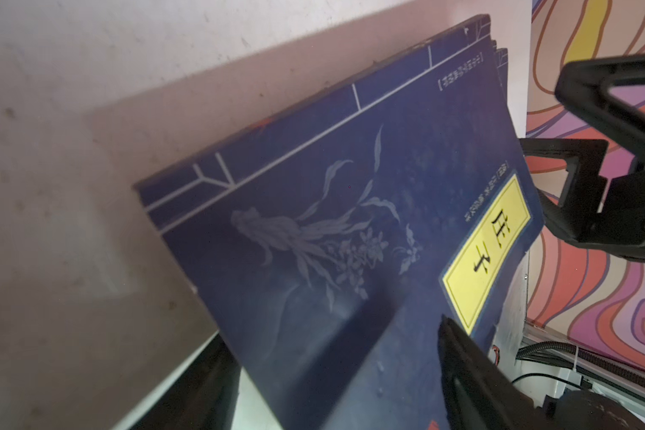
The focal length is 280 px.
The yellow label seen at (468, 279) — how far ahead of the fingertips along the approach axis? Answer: Around 1.7 inches
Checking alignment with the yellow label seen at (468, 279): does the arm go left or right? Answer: Right
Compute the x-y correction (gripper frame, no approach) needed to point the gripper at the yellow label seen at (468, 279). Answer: 2.6 inches to the right, 0.8 inches down
